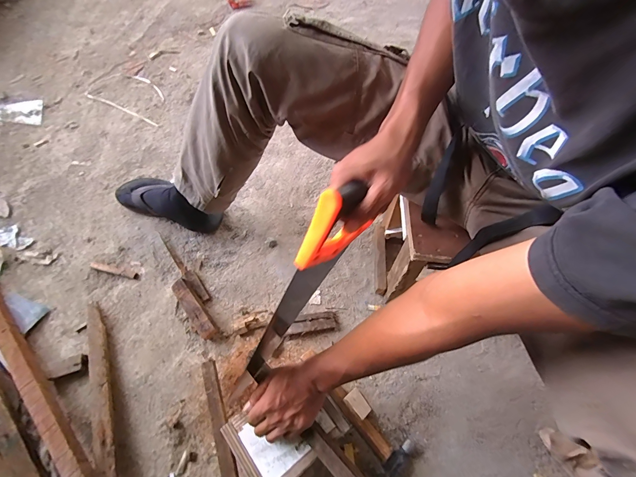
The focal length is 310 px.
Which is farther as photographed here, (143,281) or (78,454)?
(143,281)

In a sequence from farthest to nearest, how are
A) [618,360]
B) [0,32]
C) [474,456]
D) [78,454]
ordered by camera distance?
[0,32] → [474,456] → [78,454] → [618,360]

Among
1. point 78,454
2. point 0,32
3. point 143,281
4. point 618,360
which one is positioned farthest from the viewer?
point 0,32

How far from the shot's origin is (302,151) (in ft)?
2.98

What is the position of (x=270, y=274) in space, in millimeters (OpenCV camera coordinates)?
(-111, 84, 717)

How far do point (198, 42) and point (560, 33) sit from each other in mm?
1327

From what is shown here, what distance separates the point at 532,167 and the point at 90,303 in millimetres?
801

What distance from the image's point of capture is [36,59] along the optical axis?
3.543 ft

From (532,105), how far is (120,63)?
1.31 meters

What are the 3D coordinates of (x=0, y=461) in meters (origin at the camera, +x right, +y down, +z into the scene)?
(-0.488, 0.342, 0.472)

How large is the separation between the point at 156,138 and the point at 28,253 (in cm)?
43.9

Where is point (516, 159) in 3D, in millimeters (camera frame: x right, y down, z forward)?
(172, -68, 266)

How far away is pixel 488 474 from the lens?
1.715ft

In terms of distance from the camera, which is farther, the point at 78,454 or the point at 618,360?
the point at 78,454

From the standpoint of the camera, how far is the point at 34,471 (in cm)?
47.5

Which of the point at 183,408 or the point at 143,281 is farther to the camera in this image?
the point at 143,281

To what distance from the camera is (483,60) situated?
29.7cm

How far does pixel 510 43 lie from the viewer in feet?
0.74

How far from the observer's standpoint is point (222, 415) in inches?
20.38

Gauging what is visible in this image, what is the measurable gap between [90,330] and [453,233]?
0.72 m

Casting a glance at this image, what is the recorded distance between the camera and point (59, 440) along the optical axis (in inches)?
19.16

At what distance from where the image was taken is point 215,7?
130.9 centimetres

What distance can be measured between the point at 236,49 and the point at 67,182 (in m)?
0.73
